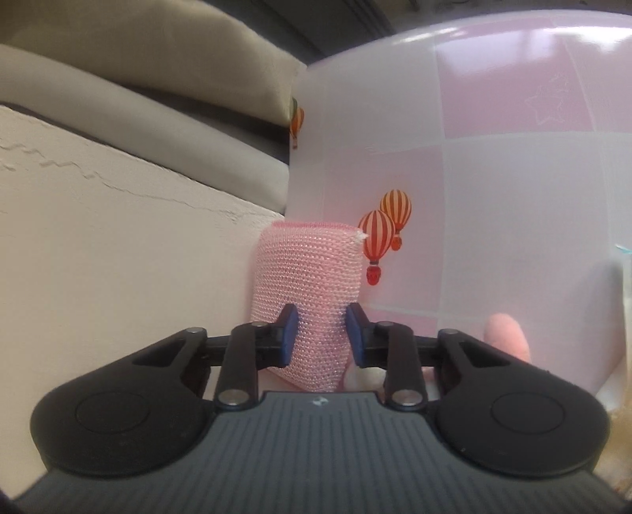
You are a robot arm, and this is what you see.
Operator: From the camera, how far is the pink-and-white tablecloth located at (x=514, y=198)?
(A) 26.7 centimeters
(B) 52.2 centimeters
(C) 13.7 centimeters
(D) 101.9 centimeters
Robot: C
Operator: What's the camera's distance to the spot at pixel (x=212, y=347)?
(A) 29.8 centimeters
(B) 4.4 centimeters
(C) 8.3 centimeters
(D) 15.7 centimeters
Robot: C
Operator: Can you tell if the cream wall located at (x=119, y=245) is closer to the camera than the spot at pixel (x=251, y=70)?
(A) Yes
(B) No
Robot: A
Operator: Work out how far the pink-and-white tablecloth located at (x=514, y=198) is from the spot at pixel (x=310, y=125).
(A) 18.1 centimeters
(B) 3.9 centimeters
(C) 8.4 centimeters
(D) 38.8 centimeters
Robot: A
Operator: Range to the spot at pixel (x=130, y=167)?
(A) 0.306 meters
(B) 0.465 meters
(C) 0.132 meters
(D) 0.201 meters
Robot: D
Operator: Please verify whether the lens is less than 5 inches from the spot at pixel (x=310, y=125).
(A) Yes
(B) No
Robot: B
